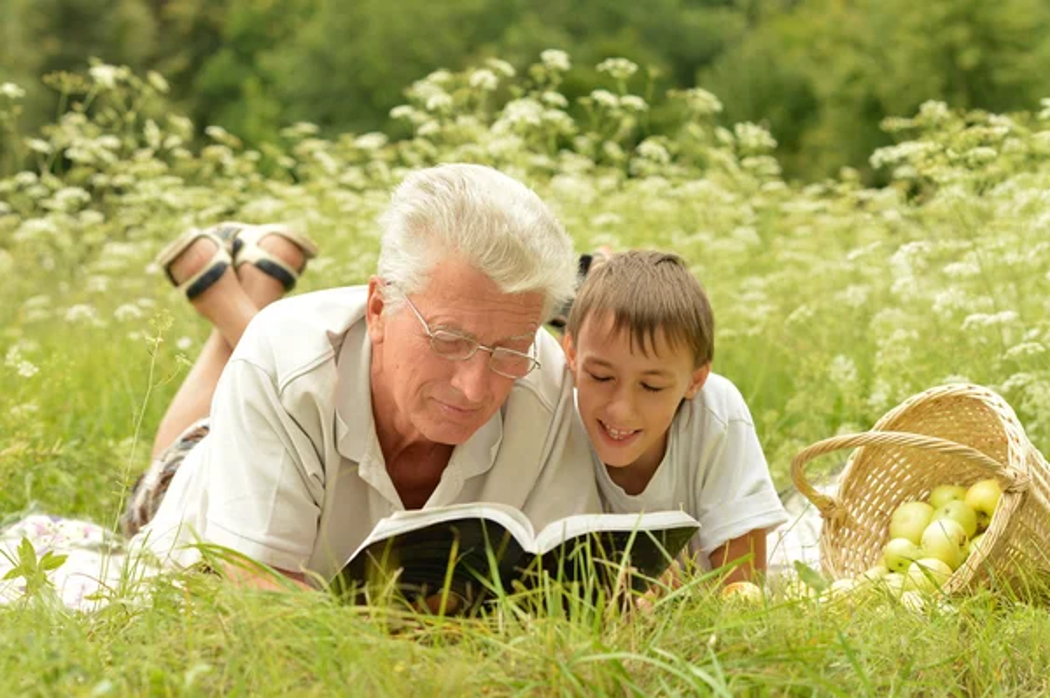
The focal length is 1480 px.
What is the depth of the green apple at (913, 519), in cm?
384.2
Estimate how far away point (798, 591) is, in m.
2.75
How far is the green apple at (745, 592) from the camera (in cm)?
268.6
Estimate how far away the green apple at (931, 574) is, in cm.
345.9
